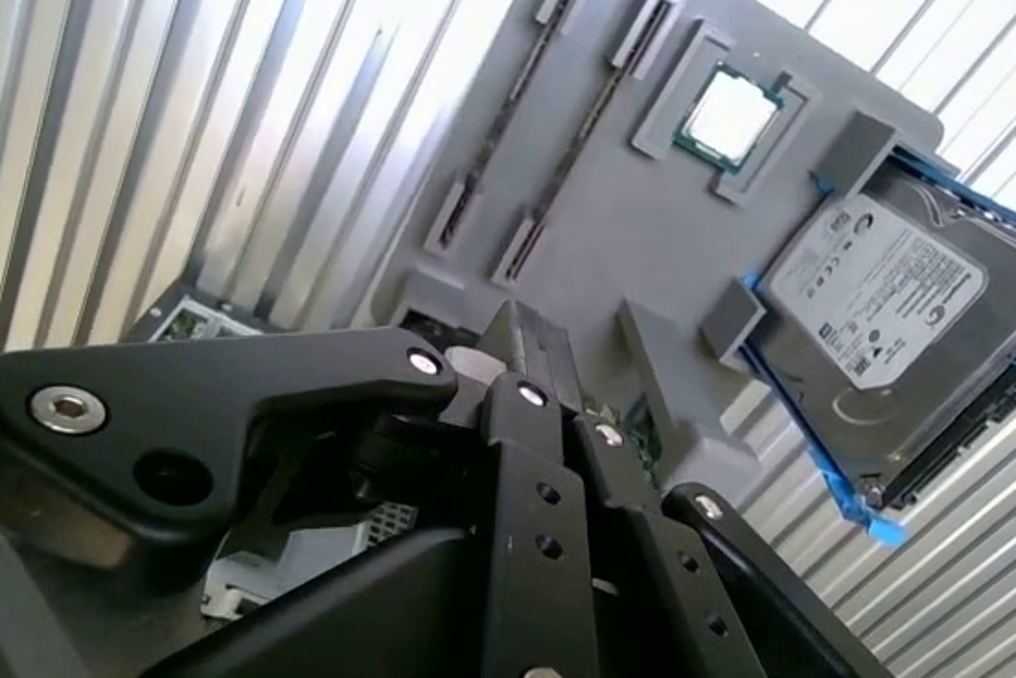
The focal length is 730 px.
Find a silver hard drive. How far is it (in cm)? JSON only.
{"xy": [906, 299], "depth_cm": 27.6}
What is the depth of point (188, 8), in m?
0.315
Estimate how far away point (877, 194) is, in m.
0.314
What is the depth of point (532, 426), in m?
0.112
